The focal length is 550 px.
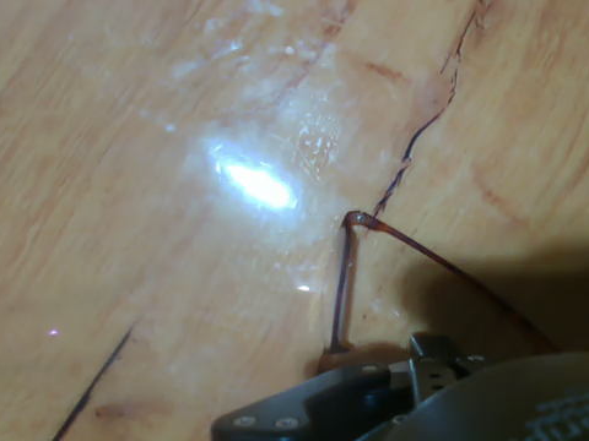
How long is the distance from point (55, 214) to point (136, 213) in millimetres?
34

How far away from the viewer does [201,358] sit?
0.24m

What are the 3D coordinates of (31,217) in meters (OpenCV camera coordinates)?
(-0.110, -0.001, 0.244)

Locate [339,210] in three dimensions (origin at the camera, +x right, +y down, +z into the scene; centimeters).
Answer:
(1.9, -0.4, 23.4)

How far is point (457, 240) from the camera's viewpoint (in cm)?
23.0

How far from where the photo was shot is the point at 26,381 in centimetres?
24.3

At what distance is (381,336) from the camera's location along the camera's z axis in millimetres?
232

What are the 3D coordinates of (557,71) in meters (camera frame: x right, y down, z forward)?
(0.111, -0.063, 0.227)

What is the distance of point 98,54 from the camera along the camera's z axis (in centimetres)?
24.3

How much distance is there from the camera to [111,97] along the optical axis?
24.2cm

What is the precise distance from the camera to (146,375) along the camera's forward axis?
23.9cm

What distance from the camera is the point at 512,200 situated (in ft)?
0.75

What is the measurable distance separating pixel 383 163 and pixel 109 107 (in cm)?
11.8

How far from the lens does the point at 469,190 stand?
230 millimetres

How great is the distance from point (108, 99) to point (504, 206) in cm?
17.3

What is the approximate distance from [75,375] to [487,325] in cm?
17.5

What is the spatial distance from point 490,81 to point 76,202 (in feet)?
0.60

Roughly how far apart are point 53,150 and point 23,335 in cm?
7.9
